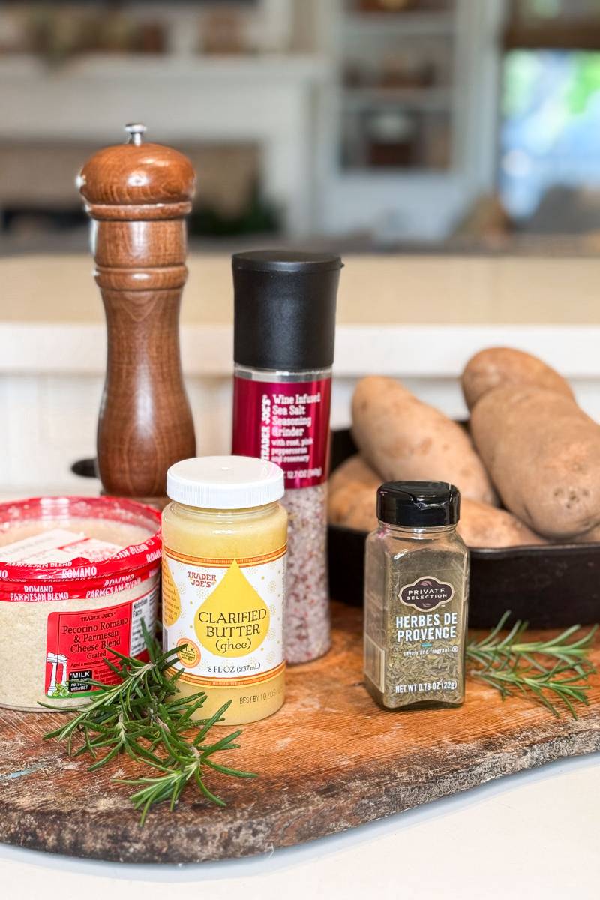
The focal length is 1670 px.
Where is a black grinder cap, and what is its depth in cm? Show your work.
Position in the image: (284, 309)
Edge pixels: (283, 370), (287, 250)
Span in the image = sqrt((287 - 283)^2 + (370 - 250)^2) = 120 px
True span: about 5.9 cm
Depth = focal length * true span / span in the image = 1670 * 5.9 / 120 = 82.1 cm
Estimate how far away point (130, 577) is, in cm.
80.1
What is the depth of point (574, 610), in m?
0.889
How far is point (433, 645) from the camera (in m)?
0.791
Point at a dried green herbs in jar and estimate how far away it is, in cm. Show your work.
Position in the image: (416, 598)
Edge pixels: (413, 708), (416, 481)
Span in the image = sqrt((416 - 413)^2 + (708 - 481)^2) = 227 px
True span: about 10.7 cm
Depth = focal length * true span / span in the image = 1670 * 10.7 / 227 = 78.7 cm
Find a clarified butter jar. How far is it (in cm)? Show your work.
Position in the image: (226, 582)
Edge pixels: (219, 456), (233, 723)
Span in the image = sqrt((233 - 219)^2 + (723 - 456)^2) = 267 px
True span: about 12.3 cm
Depth = focal length * true span / span in the image = 1670 * 12.3 / 267 = 76.9 cm
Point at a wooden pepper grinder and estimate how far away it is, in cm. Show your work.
Position in the image: (139, 309)
Edge pixels: (136, 125), (145, 498)
Span in the image = sqrt((145 - 136)^2 + (498 - 125)^2) = 373 px
True span: about 19.4 cm
Depth = focal length * true span / span in the image = 1670 * 19.4 / 373 = 86.9 cm
